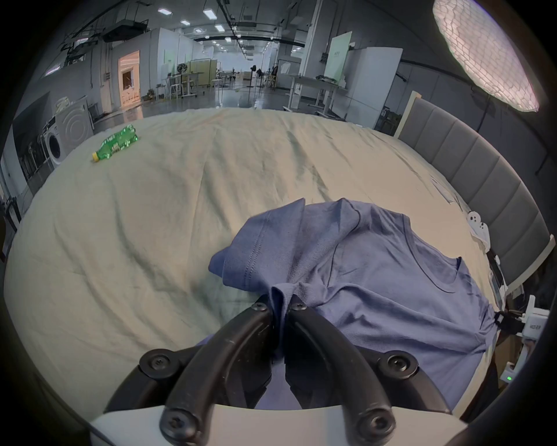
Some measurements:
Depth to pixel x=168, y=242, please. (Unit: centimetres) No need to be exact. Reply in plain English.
The camera is separated from pixel x=168, y=242 by 16 centimetres.
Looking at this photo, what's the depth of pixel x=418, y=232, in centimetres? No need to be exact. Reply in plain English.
In this image, the depth of pixel x=418, y=232 is roughly 24 centimetres.
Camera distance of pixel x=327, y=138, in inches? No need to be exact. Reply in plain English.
Relative to the camera, pixel x=327, y=138 sits at a depth of 18 inches.
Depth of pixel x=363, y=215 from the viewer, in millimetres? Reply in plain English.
Pixel x=363, y=215 sits 197 millimetres from the camera.
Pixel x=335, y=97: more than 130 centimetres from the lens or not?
yes
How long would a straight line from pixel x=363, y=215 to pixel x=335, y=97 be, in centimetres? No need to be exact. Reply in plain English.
The 3D distance between pixel x=363, y=215 and pixel x=335, y=97 comes to 439 centimetres.
